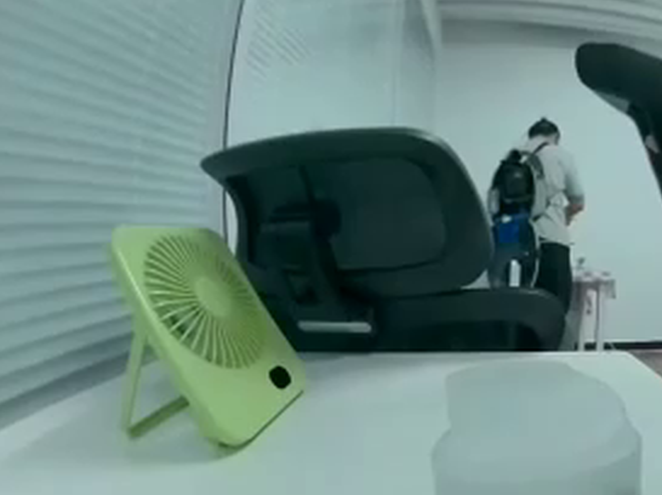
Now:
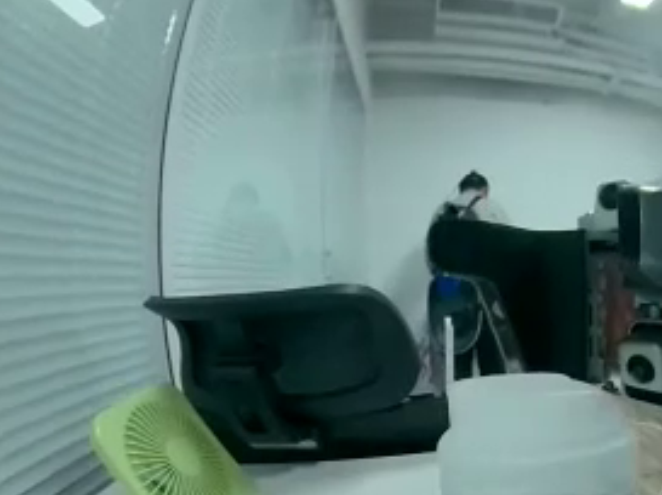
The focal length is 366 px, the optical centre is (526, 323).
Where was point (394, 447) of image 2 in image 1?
[453, 341]
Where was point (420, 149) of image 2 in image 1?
[491, 97]
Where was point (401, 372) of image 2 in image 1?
[469, 253]
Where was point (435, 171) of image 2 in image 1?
[504, 117]
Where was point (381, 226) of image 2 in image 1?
hidden
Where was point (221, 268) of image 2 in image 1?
hidden
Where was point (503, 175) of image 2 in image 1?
[575, 127]
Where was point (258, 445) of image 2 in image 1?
[306, 324]
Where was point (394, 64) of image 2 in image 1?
[465, 11]
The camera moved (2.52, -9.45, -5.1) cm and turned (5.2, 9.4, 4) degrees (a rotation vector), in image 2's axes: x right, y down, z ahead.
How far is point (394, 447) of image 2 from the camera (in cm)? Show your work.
Same point in image 1: (453, 341)
Lens distortion: too large to triangulate
Depth by eye ≈ 44.7 cm
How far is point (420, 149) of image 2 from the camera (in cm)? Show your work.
Same point in image 1: (491, 97)
Lens distortion: too large to triangulate
Depth by eye ≈ 261.5 cm
